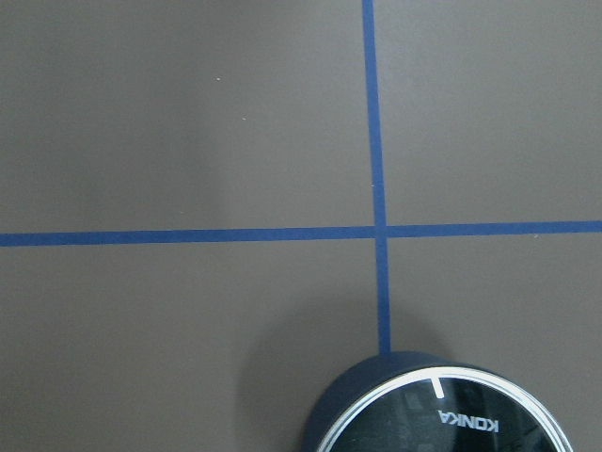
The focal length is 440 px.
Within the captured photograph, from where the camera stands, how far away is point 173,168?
1.155ft

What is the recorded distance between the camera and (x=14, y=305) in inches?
13.08

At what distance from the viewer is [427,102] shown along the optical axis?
374 mm

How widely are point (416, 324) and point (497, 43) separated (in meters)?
0.255

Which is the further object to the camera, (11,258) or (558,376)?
(558,376)

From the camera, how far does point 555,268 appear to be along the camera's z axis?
0.370m

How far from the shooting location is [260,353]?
0.344 metres

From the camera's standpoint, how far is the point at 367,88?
37.1 centimetres

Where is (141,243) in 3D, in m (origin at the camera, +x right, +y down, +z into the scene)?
(-0.126, 0.012, 0.345)

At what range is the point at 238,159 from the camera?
357 millimetres

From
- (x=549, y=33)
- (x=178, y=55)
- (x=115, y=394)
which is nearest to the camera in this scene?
(x=115, y=394)

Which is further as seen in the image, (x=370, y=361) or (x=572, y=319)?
(x=572, y=319)

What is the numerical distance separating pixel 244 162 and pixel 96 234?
12.9 centimetres

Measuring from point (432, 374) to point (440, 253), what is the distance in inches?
4.79

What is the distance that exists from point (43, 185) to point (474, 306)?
360 millimetres

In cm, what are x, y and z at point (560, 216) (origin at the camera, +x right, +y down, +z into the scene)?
(22.3, -1.0, 37.5)

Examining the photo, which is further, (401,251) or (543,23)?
(543,23)

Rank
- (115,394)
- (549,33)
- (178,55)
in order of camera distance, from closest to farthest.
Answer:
(115,394) < (178,55) < (549,33)

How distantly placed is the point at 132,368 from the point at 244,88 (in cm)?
24.0

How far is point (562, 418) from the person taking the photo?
35.9 cm

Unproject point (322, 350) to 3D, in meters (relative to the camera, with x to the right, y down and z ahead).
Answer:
(0.017, 0.098, 0.348)

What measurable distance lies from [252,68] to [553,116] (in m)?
0.265

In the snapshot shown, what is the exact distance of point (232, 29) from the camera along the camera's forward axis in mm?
367
